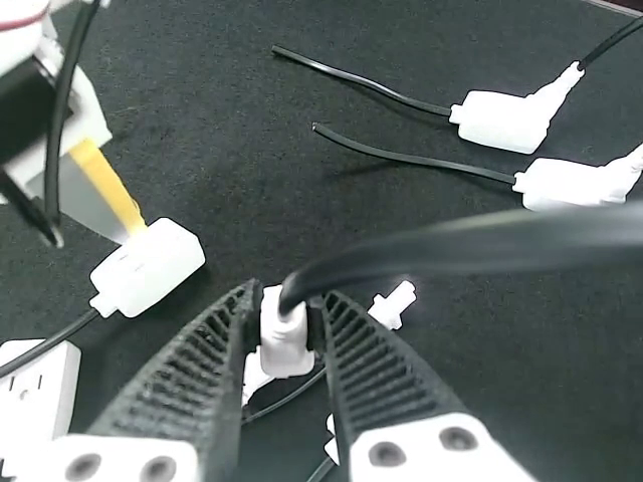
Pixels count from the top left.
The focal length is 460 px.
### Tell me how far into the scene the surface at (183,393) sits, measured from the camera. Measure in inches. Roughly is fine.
Roughly 3 inches.

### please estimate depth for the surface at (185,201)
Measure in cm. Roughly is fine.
27 centimeters from the camera.

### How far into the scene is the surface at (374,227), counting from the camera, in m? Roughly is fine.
Estimated at 0.26 meters.

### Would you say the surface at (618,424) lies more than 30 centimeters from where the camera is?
No.

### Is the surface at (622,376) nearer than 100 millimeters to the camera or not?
No.

